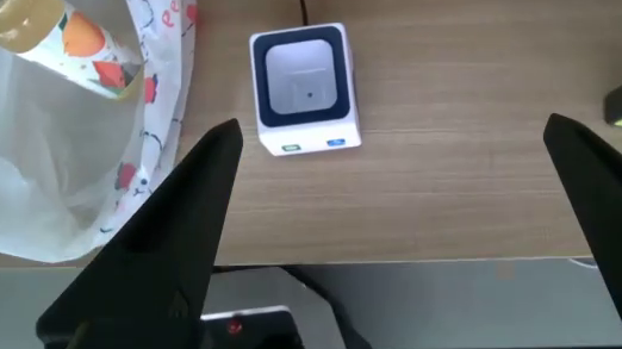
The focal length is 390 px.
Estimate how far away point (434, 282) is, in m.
1.084
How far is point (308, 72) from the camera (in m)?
0.365
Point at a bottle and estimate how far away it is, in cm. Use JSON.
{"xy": [32, 24], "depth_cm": 30.7}
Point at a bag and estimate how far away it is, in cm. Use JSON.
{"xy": [80, 147], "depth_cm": 41.9}
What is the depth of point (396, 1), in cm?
44.5
